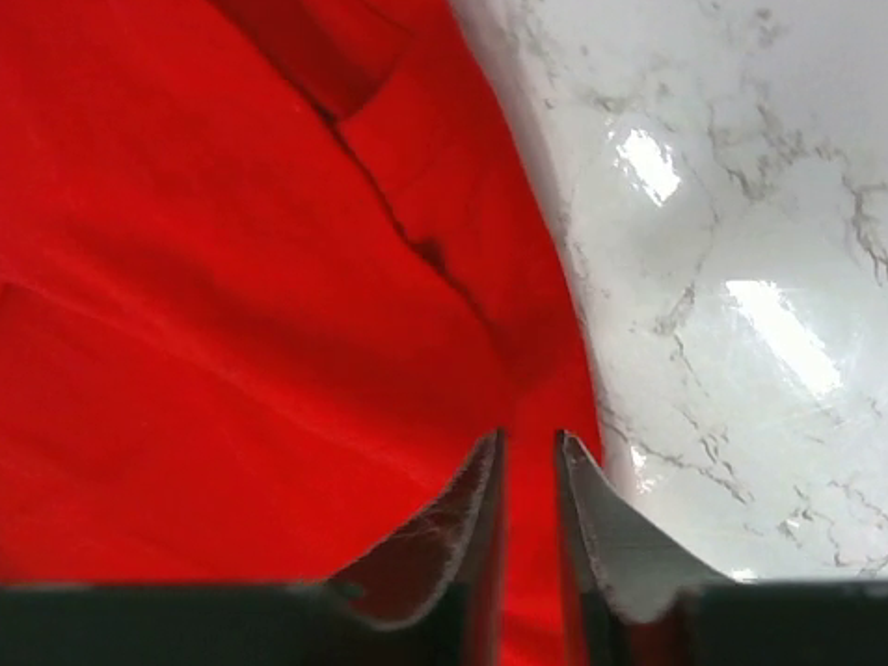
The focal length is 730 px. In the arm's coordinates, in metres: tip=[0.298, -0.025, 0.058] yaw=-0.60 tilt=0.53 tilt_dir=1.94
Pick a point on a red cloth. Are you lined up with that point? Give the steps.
Red cloth: at (254, 274)
Going straight down, the gripper lands at: (610, 339)
Error right in the image ≈ -0.110 m
Error up in the image ≈ -0.002 m
Image right, in the arm's axes = (cos(yaw), sin(yaw)) = (cos(-0.60), sin(-0.60)) = (0.825, -0.565)
Image up, in the arm's axes = (-sin(yaw), cos(yaw)) = (0.565, 0.825)
Move = error right × image right + error up × image up = -0.110 × (0.825, -0.565) + (-0.002) × (0.565, 0.825) = (-0.092, 0.060) m
Goal = tip + move = (0.298, -0.025) + (-0.092, 0.060) = (0.206, 0.035) m
Length of the move = √((-0.092)² + 0.060²) = 0.110 m
Lined up (within 0.02 m)? 0.110 ≥ 0.02, so no
